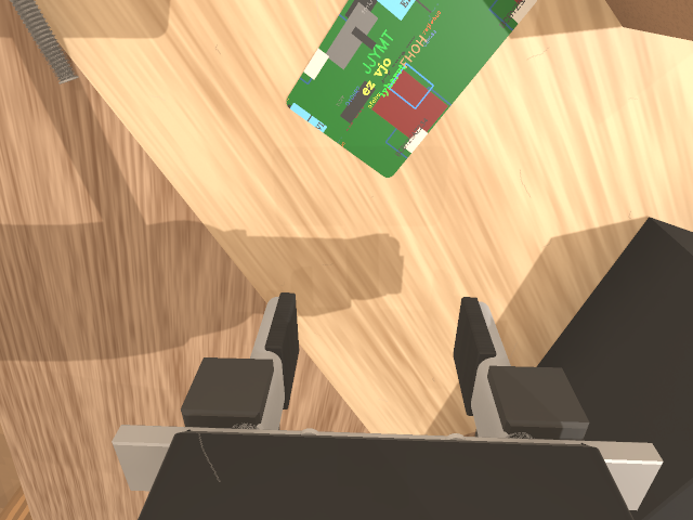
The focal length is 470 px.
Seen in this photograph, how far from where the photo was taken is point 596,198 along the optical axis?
200 mm

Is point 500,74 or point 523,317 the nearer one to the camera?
point 500,74

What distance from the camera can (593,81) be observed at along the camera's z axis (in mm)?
176

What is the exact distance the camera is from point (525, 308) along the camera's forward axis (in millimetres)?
232

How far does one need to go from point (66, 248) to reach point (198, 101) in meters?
0.108

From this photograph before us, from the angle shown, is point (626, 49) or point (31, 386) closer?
point (626, 49)

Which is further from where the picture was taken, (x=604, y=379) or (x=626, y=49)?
(x=604, y=379)

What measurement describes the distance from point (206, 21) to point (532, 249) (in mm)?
167

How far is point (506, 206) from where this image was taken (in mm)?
204

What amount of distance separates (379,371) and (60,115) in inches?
7.73

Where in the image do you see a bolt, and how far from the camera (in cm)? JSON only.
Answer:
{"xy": [44, 38], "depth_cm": 17.1}

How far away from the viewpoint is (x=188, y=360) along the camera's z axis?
266mm

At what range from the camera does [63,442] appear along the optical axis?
31.3cm

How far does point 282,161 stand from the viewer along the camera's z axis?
7.89 inches

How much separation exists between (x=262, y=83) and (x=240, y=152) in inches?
1.20

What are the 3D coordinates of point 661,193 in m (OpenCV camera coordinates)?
(0.133, -0.028, 0.197)

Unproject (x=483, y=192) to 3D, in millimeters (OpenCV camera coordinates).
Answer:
(59, -29, 202)

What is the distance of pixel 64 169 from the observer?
21.0cm

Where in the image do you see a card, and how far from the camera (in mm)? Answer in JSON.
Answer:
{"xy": [397, 70], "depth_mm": 178}
